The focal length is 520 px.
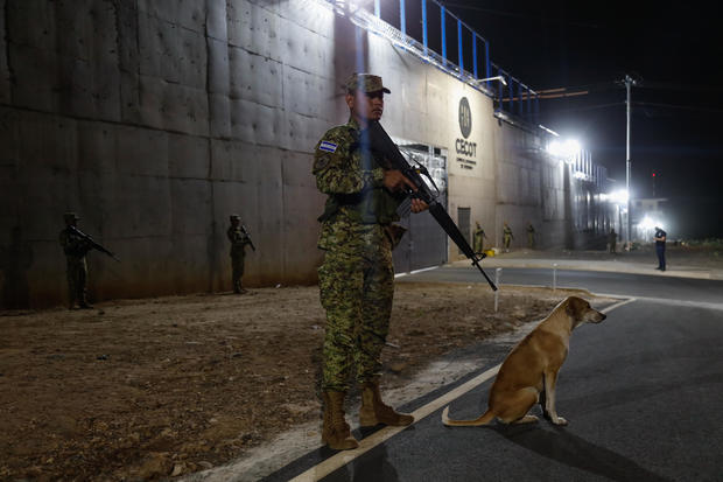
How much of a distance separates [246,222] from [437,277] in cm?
722

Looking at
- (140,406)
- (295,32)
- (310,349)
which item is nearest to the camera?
(140,406)

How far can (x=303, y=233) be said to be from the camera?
49.3 feet

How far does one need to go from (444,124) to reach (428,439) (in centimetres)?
2204

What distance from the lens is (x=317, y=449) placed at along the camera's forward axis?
3.28 meters

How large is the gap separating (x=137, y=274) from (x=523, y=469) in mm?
9597

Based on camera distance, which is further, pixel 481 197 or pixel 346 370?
pixel 481 197

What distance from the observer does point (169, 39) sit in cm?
1140

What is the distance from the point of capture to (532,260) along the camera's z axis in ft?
77.8

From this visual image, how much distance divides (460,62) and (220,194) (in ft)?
61.1

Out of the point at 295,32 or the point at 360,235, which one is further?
the point at 295,32

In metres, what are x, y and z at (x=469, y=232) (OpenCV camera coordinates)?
(5.51, -0.42, 26.62)

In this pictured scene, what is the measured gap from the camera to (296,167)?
14.7 m

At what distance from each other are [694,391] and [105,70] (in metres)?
10.7

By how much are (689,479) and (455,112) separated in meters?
23.8

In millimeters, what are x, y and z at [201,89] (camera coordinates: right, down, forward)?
(-3699, -3497, 12031)

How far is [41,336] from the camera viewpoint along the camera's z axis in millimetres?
6535

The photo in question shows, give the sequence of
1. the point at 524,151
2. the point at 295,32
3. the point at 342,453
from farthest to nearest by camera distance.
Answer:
the point at 524,151
the point at 295,32
the point at 342,453

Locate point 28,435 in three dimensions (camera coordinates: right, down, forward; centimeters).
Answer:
(-215, 126, 337)

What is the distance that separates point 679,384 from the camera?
449cm

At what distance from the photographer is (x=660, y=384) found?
178 inches

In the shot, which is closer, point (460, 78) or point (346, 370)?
point (346, 370)

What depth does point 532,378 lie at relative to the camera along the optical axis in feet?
11.3
